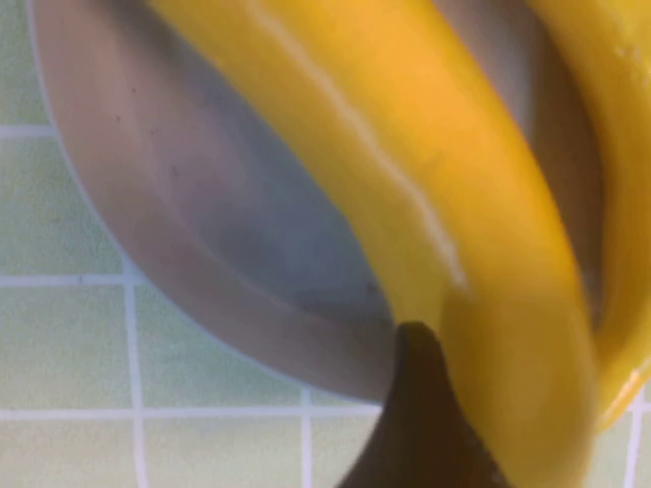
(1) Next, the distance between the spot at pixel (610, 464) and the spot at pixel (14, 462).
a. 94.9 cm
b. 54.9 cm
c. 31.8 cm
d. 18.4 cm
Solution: d
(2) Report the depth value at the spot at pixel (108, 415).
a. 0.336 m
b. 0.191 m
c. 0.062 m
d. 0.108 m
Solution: b
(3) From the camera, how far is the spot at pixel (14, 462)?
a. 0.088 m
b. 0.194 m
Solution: b
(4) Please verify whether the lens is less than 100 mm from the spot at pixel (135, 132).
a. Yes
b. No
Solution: b
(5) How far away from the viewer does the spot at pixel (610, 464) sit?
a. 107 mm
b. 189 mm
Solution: b
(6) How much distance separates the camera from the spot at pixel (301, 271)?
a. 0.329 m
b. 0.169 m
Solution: b
